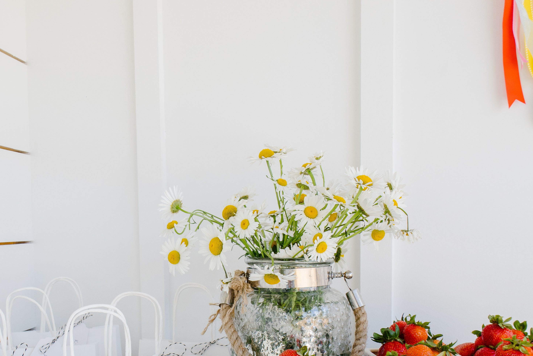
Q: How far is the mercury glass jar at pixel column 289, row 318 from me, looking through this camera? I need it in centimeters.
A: Around 87.4 cm.
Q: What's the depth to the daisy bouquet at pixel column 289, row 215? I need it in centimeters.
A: Roughly 92.9 cm.
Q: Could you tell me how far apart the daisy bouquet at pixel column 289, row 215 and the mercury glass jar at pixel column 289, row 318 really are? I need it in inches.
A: Approximately 5.7 in.
